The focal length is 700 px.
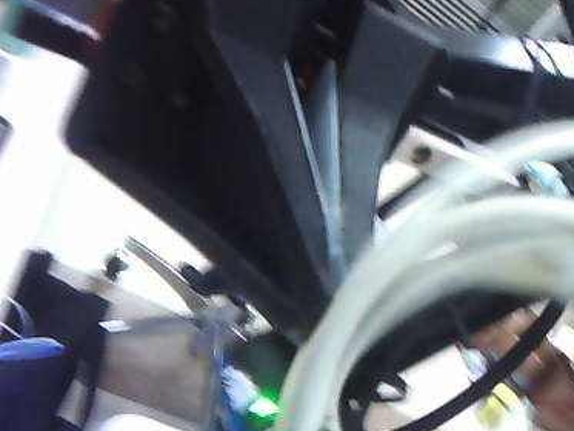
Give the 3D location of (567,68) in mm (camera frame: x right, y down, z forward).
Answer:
(135, -71, 323)

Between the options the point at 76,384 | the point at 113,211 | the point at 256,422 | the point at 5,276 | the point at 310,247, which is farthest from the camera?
the point at 113,211

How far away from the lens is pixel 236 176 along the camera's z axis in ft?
0.485

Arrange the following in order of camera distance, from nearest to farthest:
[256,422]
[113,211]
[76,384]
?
[256,422]
[76,384]
[113,211]

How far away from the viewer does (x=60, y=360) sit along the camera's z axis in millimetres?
968

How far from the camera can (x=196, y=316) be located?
5.235 ft

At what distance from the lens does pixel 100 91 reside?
148mm

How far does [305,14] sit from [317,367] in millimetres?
84

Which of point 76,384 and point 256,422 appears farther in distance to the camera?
point 76,384

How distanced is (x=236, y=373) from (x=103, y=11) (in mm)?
335

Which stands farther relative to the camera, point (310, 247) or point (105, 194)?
point (105, 194)

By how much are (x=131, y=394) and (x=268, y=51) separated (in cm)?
143.9

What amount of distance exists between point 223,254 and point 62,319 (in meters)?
0.922

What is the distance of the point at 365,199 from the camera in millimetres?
136

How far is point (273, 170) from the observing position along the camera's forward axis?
136mm

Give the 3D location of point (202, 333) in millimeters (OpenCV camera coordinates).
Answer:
(-183, 256, 1582)

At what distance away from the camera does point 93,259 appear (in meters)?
1.783

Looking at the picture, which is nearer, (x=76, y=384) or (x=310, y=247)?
(x=310, y=247)

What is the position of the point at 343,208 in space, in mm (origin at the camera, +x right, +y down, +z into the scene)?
(11, -1, 134)

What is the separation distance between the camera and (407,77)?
0.155 m

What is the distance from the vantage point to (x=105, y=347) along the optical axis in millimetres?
1077

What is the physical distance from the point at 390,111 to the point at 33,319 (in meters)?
0.930

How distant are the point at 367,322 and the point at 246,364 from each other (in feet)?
1.187
